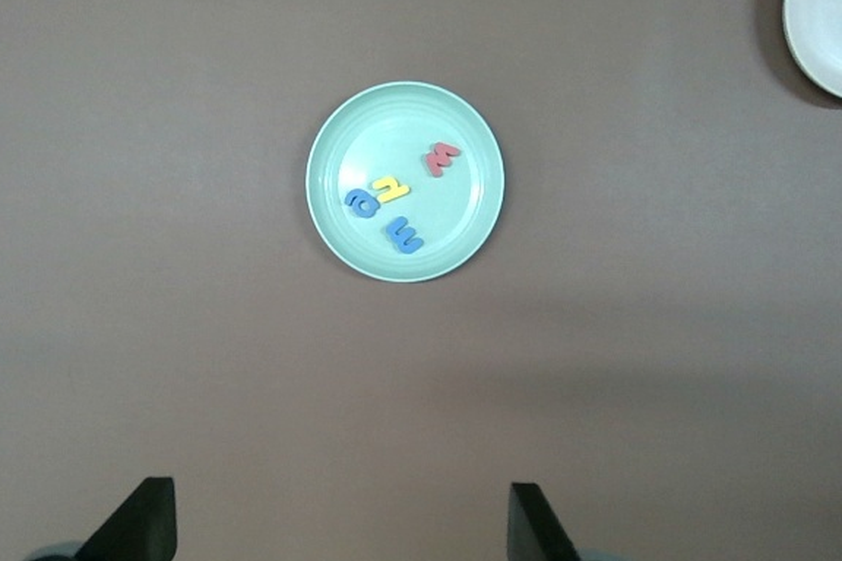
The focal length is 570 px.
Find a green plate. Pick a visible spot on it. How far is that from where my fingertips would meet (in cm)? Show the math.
Where the fingertips would meet: pixel (343, 511), depth ≈ 16.4 cm
Green plate: pixel (405, 173), depth ≈ 58.8 cm
Forward = object depth − fingertip depth = 58.8 − 16.4 = 42.4 cm
Right of the fingertips ≈ 3.8 cm
Down from the fingertips ≈ -19.1 cm
Total distance = √(forward² + right² + down²) = √(42.4² + 3.8² + (-19.1)²) = 46.7 cm
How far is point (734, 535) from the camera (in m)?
0.641
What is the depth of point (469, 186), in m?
0.587
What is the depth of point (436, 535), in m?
0.647
